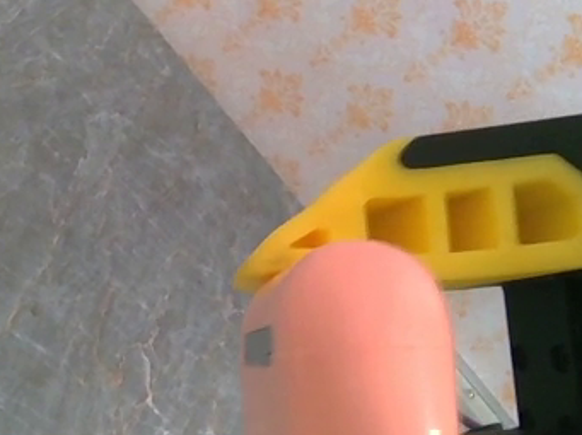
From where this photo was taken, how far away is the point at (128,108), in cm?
54.5

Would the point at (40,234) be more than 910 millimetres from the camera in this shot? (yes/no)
No

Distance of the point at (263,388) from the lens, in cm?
8.8

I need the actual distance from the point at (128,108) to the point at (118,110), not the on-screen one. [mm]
13

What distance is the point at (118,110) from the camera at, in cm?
53.4

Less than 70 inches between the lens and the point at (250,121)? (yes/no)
Yes

